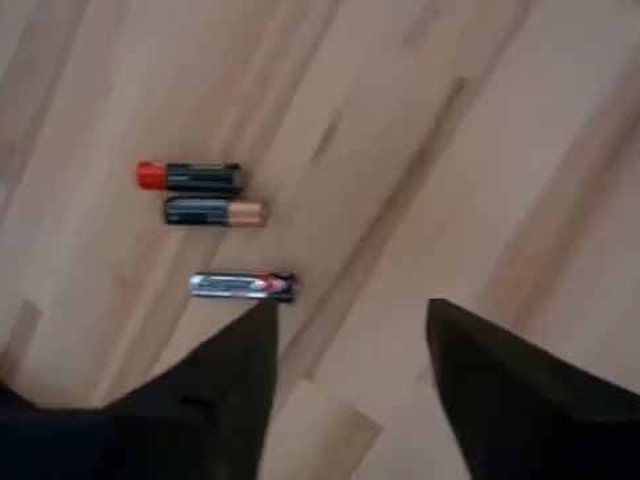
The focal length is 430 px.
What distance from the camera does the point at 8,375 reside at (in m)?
0.24

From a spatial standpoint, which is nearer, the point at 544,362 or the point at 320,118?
the point at 544,362

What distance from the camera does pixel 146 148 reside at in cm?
20.9

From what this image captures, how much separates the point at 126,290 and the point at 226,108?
0.10 meters

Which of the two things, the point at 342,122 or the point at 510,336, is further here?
the point at 342,122

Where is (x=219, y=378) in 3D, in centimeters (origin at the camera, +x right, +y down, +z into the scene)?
(-1.5, 2.1, 6.4)

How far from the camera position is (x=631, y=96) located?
0.568ft

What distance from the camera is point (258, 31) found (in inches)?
7.65

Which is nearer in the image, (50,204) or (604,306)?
(604,306)

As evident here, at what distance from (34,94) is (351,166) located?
16.7 cm

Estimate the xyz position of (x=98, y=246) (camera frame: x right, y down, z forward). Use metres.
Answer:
(-0.115, 0.003, 0.219)

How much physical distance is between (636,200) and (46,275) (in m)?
0.28

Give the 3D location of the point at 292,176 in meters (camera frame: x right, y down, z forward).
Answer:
(-0.013, -0.029, 0.199)

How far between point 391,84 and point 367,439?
164mm

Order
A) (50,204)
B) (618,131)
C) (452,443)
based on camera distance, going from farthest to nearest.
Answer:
(50,204), (452,443), (618,131)

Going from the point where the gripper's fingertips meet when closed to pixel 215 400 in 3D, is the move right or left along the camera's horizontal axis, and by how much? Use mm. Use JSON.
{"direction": "left", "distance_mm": 22}

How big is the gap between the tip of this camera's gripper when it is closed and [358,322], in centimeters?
9.4

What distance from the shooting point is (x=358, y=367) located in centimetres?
20.4

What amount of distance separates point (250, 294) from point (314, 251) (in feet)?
0.12

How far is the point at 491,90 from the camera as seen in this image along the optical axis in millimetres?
181

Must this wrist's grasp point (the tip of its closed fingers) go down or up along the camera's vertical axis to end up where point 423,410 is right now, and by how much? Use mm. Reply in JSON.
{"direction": "down", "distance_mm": 59}

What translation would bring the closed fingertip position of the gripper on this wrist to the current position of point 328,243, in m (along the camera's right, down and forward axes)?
(-0.004, -0.018, 0.090)

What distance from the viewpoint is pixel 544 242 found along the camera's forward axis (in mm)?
184

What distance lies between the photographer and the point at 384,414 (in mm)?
204

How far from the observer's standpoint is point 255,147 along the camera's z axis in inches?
7.88

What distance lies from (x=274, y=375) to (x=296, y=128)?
0.415ft

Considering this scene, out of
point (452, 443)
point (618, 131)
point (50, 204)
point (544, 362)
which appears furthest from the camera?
point (50, 204)
